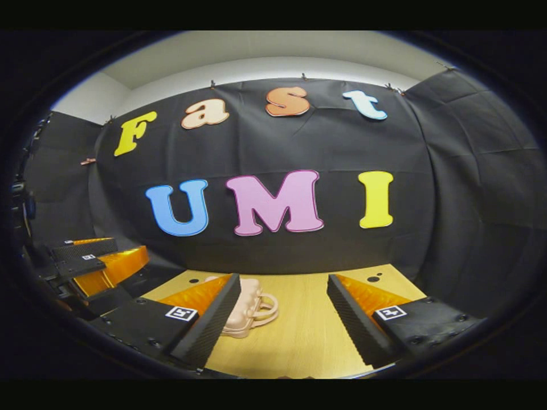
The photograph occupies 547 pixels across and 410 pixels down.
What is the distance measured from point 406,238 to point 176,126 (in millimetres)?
1349

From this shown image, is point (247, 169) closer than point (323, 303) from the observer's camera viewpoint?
No

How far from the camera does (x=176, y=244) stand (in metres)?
0.771

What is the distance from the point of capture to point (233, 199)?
0.710 m

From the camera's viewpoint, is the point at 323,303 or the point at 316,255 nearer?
the point at 323,303

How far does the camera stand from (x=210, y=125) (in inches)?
26.27

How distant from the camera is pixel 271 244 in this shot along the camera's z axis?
2.368 feet

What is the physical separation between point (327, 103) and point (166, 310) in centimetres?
84.4

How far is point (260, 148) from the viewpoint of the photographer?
656 millimetres

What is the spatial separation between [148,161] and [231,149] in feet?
1.522

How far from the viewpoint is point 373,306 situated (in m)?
0.072

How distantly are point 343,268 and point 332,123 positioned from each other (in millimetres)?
747

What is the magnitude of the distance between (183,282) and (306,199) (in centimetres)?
77.1

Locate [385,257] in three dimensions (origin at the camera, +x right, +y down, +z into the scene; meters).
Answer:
(0.562, 0.287, 0.684)

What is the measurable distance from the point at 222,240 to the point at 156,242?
1.350 feet

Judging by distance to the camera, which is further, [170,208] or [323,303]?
[170,208]

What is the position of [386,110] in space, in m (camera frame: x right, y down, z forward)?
(0.551, -0.562, 0.565)

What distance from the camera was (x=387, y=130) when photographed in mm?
584

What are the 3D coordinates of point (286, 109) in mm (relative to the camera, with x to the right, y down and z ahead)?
(51, -480, 634)

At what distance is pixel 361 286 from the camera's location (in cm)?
10.2

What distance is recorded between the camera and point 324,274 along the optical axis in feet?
2.324
